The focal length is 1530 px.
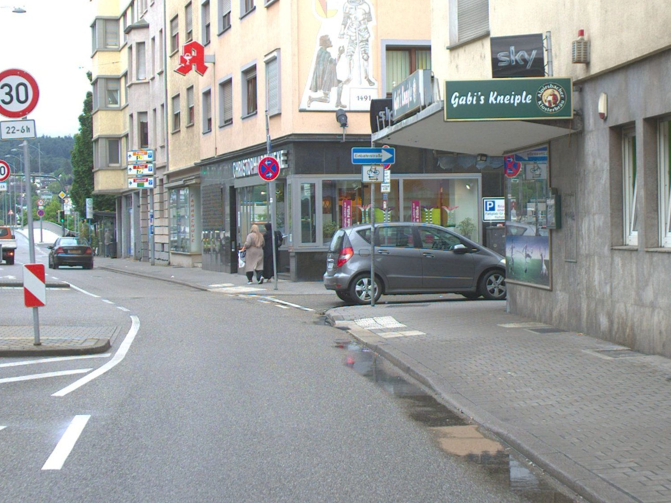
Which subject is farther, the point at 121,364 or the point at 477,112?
the point at 477,112

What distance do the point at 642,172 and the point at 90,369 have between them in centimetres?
664

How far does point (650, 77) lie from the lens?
53.6ft

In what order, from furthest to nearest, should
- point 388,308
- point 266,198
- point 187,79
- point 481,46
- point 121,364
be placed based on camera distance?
1. point 187,79
2. point 266,198
3. point 388,308
4. point 481,46
5. point 121,364

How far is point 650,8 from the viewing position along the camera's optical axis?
16.2 m

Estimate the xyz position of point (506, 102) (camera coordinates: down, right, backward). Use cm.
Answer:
(-182, 209, -1870)

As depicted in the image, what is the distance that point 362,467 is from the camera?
9984 millimetres

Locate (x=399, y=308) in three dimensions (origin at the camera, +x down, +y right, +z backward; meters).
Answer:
(1.01, 1.14, -27.30)

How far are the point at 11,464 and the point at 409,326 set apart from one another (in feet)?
44.8

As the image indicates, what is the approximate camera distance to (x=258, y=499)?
878 cm

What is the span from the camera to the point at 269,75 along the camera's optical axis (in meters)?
44.6

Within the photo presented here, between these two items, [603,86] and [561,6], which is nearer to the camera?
[603,86]

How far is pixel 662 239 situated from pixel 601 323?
2.76m

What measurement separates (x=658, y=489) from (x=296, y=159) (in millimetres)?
32063

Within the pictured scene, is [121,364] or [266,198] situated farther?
[266,198]

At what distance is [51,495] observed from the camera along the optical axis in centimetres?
885

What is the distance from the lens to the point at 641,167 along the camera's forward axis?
1759 cm

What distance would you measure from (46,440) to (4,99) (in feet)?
25.3

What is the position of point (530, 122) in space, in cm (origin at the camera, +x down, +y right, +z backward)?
(-156, 237, -1859)

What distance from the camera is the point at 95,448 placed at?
10736 millimetres

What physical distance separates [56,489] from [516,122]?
423 inches

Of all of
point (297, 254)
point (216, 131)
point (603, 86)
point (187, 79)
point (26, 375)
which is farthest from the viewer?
point (187, 79)

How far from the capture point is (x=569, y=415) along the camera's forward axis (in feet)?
40.2
